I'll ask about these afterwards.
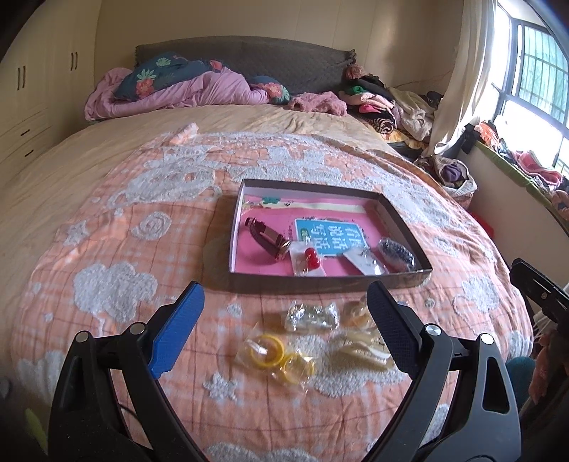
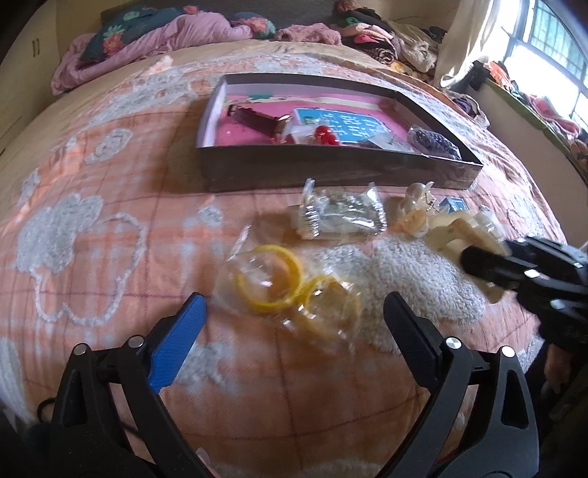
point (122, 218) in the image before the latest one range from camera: 307 millimeters.
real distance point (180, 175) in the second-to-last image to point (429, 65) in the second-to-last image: 2641 millimeters.
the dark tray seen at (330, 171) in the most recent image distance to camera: 168 millimeters.
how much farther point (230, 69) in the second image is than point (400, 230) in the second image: 243 millimeters.
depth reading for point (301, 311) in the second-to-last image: 227 millimeters.
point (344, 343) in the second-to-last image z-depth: 225 millimeters.
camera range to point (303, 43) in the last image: 928 millimeters.
